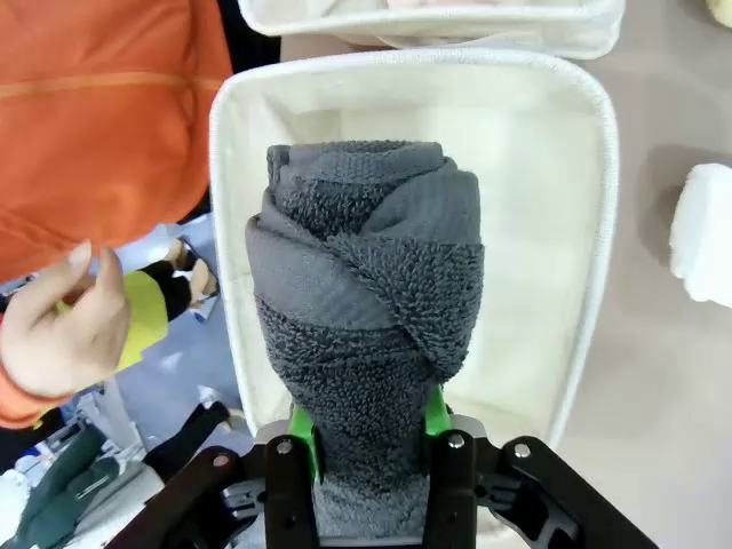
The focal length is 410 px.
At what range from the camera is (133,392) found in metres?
2.750

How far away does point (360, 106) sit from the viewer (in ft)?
0.950

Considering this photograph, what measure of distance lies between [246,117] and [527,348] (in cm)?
26.9

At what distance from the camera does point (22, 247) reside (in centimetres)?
32.1

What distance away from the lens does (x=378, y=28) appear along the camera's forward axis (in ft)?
0.661

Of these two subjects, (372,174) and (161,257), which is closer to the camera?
(372,174)

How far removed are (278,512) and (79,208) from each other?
416 mm

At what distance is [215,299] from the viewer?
1.885 m

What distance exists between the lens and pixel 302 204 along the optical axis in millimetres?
102

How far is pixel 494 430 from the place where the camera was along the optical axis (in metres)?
0.328

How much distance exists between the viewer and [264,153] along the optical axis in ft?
0.860

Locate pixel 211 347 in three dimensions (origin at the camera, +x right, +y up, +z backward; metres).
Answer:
(-0.780, -0.336, -1.998)

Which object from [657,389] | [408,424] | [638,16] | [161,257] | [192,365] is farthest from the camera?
[192,365]

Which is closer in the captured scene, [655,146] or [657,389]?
[655,146]

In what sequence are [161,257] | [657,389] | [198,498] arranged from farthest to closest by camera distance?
[161,257] > [657,389] > [198,498]

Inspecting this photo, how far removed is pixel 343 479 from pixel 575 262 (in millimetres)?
235

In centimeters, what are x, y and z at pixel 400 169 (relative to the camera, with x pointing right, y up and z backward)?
(0.9, 2.8, -10.2)

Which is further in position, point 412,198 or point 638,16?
point 638,16

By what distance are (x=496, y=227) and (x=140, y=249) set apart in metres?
2.093

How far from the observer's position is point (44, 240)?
1.114ft

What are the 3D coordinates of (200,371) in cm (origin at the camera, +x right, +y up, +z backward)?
(-89.6, -49.4, -212.0)

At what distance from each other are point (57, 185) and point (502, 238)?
0.409 m

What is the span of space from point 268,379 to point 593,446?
29.1cm
